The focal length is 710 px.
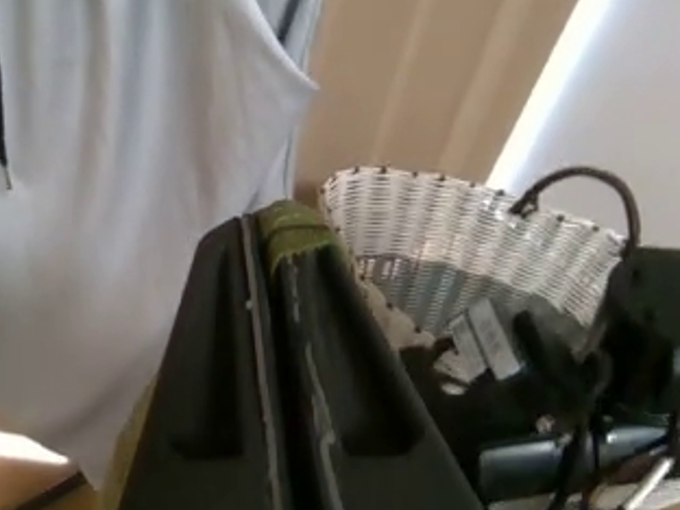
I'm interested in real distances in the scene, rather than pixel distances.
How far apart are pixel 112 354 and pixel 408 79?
70.9 centimetres

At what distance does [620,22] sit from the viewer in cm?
120.2

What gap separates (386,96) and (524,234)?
0.913ft

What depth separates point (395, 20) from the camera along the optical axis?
3.219 ft

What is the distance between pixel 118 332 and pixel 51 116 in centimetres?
18.4

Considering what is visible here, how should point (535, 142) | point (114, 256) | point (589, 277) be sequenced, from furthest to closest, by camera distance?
point (535, 142), point (589, 277), point (114, 256)

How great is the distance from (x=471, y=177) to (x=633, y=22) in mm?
383

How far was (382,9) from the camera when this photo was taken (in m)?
0.947

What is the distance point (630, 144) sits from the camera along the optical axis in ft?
4.152

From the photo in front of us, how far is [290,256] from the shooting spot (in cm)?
11.2

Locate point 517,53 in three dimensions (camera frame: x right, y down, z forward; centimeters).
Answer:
(28.2, -33.2, 124.2)

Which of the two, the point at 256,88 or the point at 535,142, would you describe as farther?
the point at 535,142

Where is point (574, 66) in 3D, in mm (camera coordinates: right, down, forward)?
(380, -315, 1278)

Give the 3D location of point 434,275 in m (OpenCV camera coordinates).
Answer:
(0.135, 0.031, 1.113)

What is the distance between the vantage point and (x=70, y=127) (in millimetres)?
401

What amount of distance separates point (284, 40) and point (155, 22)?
68 millimetres

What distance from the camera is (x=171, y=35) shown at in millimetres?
364

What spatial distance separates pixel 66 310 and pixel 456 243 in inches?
26.77

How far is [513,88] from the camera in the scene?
1.311 meters

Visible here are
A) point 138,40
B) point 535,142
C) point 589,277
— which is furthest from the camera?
point 535,142

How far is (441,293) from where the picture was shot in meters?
1.126

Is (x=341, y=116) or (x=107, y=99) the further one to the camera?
(x=341, y=116)

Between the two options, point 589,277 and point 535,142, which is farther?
point 535,142
